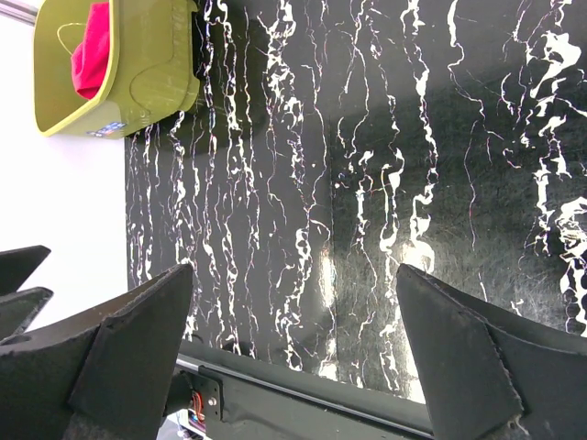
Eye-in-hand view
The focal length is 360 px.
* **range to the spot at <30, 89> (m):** 0.756
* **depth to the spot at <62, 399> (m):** 0.067
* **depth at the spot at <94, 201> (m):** 0.841
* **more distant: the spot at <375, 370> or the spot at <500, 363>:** spot at <375, 370>
